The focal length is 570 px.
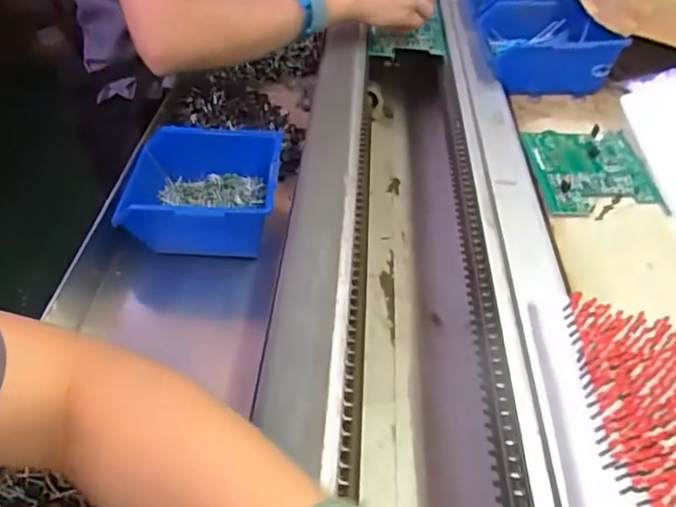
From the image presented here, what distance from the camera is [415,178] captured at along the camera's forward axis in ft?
2.466

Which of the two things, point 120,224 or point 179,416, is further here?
point 120,224

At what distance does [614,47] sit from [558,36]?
9.3cm

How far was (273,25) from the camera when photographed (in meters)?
0.504

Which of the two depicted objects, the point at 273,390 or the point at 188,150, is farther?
the point at 188,150

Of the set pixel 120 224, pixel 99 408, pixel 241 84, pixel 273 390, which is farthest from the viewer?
pixel 241 84

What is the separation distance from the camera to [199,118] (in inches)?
23.21

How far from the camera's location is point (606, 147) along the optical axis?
553 millimetres

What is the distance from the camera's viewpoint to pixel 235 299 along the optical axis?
51.3cm

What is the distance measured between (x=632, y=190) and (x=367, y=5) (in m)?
0.326

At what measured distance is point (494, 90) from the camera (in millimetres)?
608

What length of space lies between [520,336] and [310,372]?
0.465 feet

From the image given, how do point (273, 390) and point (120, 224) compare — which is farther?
point (120, 224)

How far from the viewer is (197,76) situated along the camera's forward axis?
63.5 centimetres

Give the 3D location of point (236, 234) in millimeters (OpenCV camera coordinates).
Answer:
(-83, -15, 454)

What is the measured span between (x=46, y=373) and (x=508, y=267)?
1.031ft

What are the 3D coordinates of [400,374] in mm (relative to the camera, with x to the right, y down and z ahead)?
(49, 100, 486)

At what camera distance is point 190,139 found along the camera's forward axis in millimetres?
504

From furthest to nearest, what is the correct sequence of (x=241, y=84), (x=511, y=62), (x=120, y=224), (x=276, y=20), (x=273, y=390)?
(x=241, y=84) → (x=511, y=62) → (x=276, y=20) → (x=120, y=224) → (x=273, y=390)

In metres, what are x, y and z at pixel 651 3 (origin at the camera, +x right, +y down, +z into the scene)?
(0.277, -0.225, 0.544)

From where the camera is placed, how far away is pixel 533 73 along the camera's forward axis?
619 mm

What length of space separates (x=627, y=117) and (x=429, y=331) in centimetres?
27.3

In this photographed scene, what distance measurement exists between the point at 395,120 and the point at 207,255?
419 millimetres
